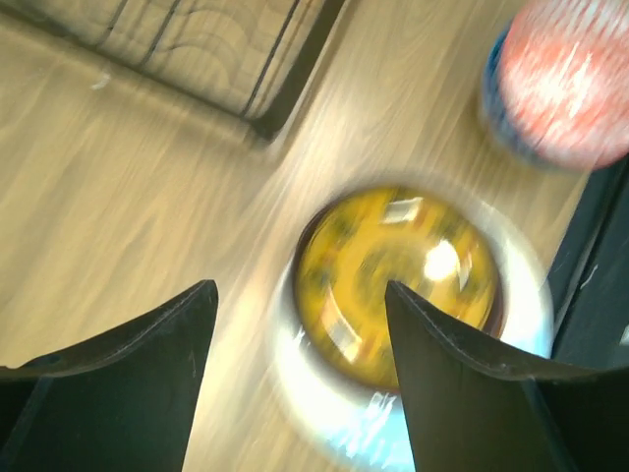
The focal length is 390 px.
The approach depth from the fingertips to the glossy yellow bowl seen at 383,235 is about 10 cm.
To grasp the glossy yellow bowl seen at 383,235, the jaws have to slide right.
